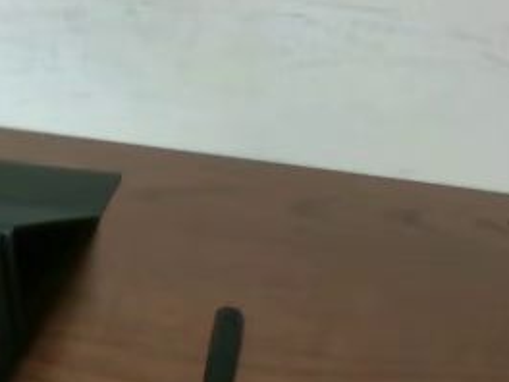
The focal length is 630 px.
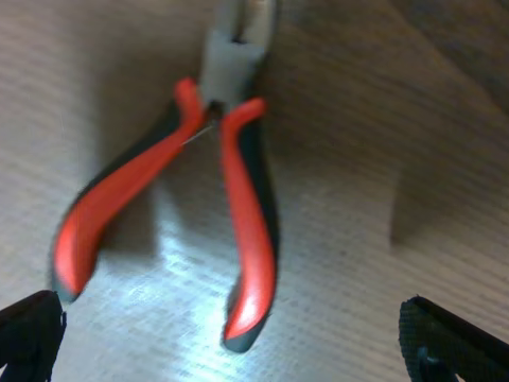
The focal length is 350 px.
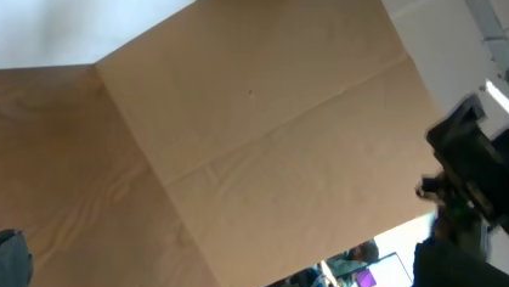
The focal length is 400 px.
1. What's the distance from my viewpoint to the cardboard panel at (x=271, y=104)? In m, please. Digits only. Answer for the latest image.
1.081
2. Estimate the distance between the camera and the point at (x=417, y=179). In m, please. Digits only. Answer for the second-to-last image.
0.109
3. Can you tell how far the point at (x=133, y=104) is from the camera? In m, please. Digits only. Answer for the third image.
1.108
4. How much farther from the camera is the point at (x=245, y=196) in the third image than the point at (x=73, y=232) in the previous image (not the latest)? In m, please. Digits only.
1.051
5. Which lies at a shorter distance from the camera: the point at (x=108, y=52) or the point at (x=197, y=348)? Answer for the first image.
point at (x=197, y=348)
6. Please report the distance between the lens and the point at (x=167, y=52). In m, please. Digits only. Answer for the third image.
1.068
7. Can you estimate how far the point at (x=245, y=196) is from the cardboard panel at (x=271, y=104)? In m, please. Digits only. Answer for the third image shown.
0.278
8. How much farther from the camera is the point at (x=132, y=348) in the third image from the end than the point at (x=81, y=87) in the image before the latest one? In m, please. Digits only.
0.262
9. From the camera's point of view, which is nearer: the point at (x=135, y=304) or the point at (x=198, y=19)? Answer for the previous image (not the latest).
point at (x=198, y=19)
